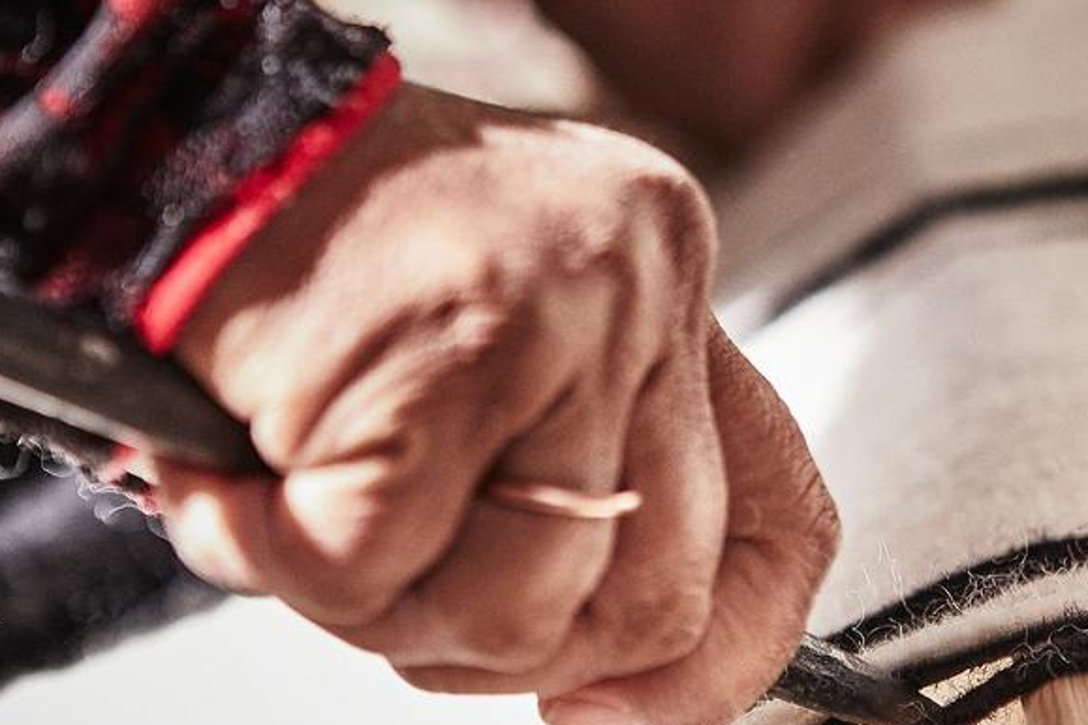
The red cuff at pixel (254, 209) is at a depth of 32.6 cm.
